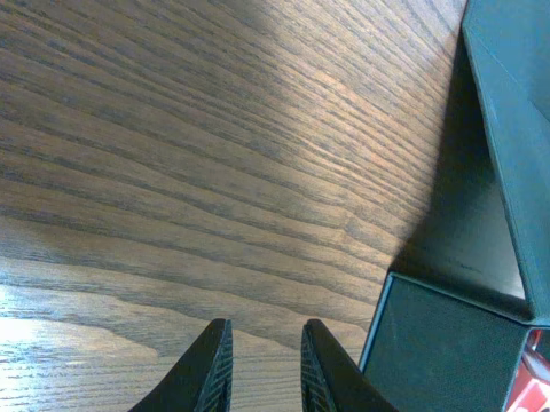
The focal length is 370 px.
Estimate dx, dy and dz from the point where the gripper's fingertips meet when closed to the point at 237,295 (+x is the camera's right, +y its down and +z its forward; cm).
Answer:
(-1.4, 0.8, 7.8)

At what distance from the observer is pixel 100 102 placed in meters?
0.12

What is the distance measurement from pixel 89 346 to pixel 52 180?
6.3cm

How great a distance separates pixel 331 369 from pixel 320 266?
137 mm

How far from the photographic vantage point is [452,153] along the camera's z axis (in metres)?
0.26

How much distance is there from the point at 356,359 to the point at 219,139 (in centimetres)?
17.2

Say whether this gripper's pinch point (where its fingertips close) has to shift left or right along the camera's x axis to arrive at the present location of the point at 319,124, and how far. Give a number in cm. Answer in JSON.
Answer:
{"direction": "right", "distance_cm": 2.5}

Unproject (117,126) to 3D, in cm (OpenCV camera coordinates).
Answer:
(-5.5, -2.8, 12.8)

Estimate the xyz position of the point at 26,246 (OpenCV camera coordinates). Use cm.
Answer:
(-8.1, 1.3, 11.8)

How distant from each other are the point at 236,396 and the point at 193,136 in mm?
129

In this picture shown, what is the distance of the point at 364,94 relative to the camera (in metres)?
0.20

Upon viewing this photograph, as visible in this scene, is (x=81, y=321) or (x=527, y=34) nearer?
(x=81, y=321)

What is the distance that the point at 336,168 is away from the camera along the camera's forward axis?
19.7cm

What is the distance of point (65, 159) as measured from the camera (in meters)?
0.12

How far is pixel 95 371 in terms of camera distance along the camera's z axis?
139mm

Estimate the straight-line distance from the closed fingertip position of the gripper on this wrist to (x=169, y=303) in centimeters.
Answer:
7.0

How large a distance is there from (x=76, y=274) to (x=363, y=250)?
15.6 centimetres

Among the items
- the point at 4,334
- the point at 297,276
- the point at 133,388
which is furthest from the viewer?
the point at 297,276

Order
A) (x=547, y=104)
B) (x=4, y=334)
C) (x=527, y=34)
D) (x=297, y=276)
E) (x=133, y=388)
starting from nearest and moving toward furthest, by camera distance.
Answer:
(x=4, y=334), (x=133, y=388), (x=297, y=276), (x=527, y=34), (x=547, y=104)

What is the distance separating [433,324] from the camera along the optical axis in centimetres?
21.6

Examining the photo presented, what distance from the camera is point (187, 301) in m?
0.16

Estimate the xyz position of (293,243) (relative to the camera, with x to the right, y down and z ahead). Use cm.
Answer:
(0.9, 1.9, 18.8)

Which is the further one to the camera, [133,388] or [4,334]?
[133,388]

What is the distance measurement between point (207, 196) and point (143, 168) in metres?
0.03

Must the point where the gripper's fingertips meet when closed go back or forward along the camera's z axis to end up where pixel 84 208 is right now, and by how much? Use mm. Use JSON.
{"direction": "forward", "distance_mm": 31}

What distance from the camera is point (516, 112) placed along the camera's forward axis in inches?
10.62

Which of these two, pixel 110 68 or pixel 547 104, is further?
pixel 547 104
